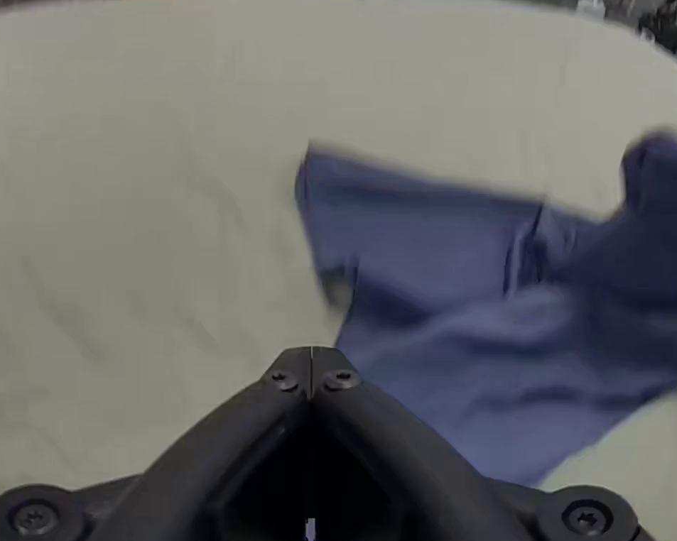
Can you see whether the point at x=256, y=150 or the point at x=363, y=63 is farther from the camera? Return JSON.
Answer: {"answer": "point at x=363, y=63"}
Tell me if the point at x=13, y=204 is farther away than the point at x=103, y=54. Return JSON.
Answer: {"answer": false}
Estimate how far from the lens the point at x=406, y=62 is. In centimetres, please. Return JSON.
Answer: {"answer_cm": 53.9}
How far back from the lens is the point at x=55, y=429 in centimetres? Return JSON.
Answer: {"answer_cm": 19.6}
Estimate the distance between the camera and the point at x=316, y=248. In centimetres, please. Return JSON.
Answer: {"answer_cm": 30.5}
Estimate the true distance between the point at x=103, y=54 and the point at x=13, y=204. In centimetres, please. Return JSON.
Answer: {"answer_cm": 34.9}
